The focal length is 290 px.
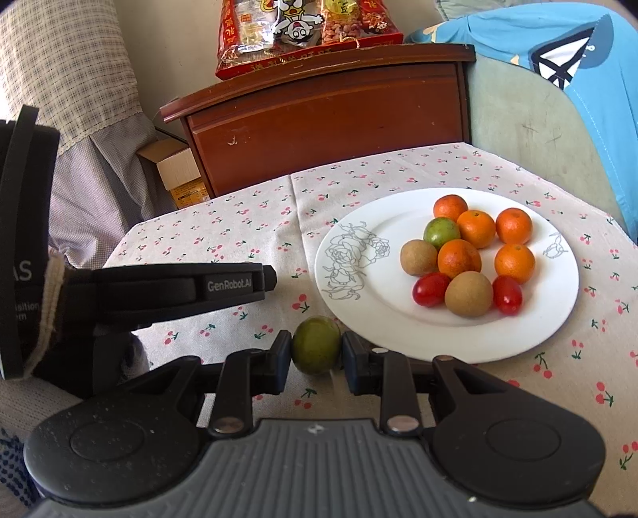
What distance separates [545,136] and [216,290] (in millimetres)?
371

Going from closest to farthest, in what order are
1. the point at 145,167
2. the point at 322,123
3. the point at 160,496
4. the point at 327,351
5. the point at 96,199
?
the point at 160,496 → the point at 327,351 → the point at 322,123 → the point at 96,199 → the point at 145,167

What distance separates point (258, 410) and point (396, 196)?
232 mm

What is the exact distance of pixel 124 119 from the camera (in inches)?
20.08

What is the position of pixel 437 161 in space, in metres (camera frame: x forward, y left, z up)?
(0.368, -0.170, 0.148)

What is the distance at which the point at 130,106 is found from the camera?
0.52 m

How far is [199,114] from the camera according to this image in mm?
387

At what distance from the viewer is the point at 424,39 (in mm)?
451

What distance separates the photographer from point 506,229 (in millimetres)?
195

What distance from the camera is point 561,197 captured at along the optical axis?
232 mm

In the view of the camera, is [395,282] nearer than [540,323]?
No

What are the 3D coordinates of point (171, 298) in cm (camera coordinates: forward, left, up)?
(9.2, 4.8, -1.0)

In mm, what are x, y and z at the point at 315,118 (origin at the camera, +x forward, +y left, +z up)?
(402, -1, 221)

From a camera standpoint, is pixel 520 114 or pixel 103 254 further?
pixel 103 254

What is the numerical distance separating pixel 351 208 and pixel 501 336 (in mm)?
205

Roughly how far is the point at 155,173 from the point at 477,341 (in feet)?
2.31

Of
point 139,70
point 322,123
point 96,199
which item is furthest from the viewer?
point 139,70

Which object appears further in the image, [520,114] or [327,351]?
[520,114]

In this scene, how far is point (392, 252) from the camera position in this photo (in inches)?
9.14

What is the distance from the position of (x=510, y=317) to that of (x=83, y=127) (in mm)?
717

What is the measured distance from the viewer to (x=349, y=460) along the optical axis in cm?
4.7

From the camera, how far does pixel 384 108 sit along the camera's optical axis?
39.4 cm

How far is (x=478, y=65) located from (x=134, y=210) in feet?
2.28
